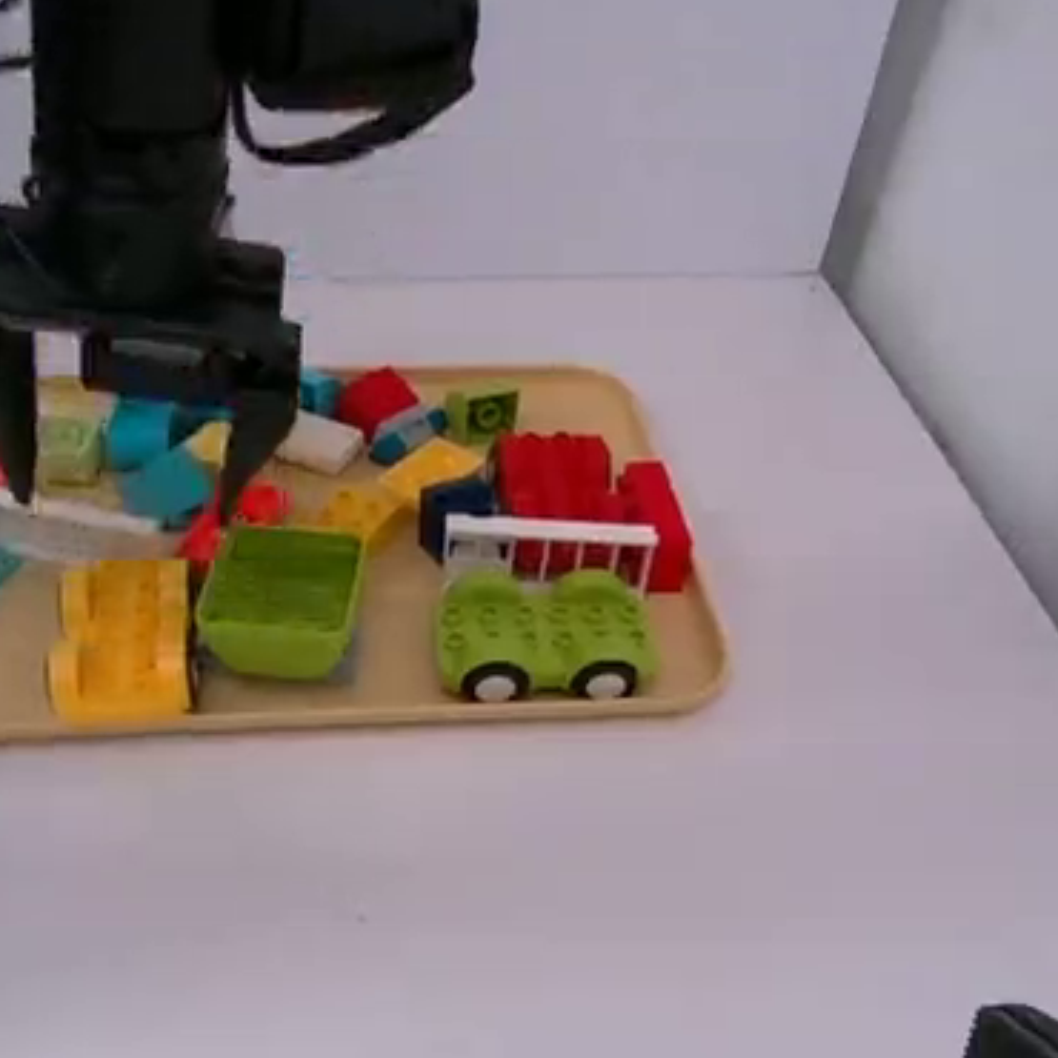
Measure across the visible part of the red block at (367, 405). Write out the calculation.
Real span ≈ 4.1 cm
Endpoints: (345, 422), (404, 378)
Span in pixels = √((404 - 345)² + (422 - 378)²) = 74 px
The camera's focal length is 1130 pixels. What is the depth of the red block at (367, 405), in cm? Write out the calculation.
Distance from the camera = focal length · real span / span in pixels = 1130 · 4.1 / 74 = 62.6 cm
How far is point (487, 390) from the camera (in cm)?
61.6
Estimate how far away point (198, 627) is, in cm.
47.2
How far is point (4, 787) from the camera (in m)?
0.46
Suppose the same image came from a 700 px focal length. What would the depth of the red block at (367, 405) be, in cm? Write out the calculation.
Distance from the camera = focal length · real span / span in pixels = 700 · 4.1 / 74 = 38.8 cm
